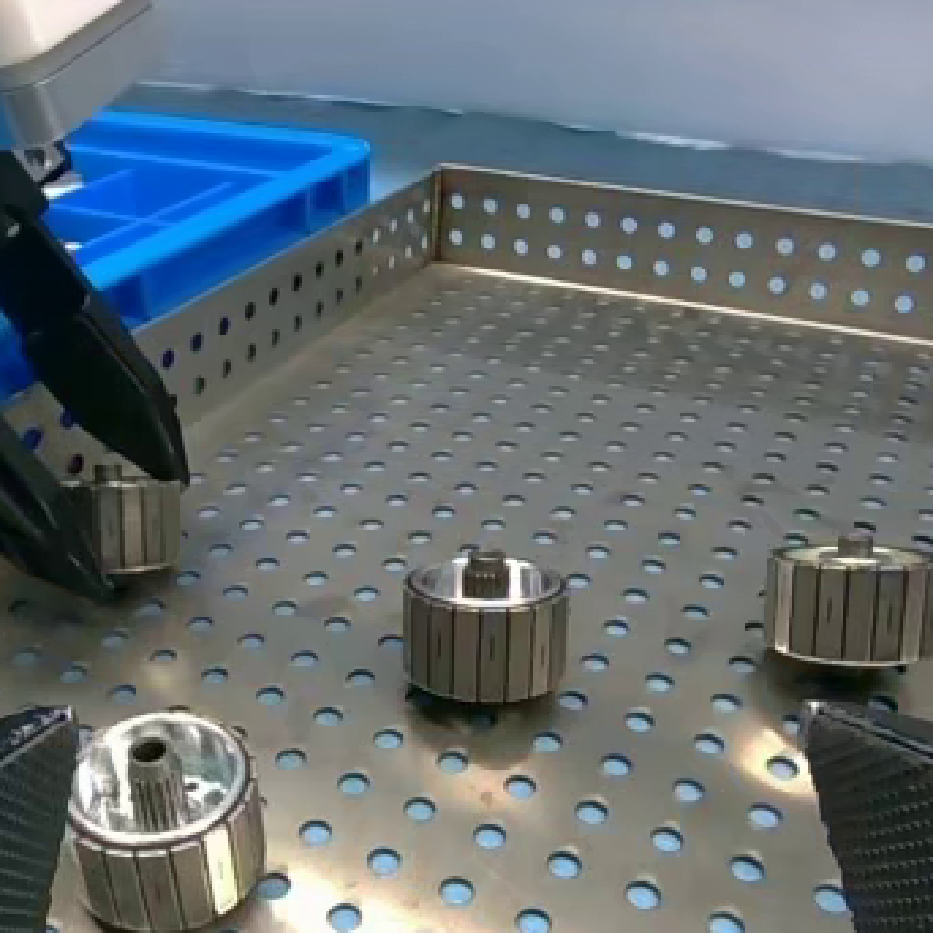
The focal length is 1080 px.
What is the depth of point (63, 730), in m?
0.100
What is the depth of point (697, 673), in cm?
25.7
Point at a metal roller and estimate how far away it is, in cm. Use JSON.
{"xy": [855, 602], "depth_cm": 23.8}
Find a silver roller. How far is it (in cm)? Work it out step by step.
Position in the image: (164, 787)
Edges: (165, 714), (165, 931)
Span in pixels = 931 − 714 = 217 px
Real span ≈ 4.1 cm
Distance from the camera = focal length × real span ÷ span in pixels = 1080 × 4.1 ÷ 217 = 20.4 cm
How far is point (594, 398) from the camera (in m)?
0.382
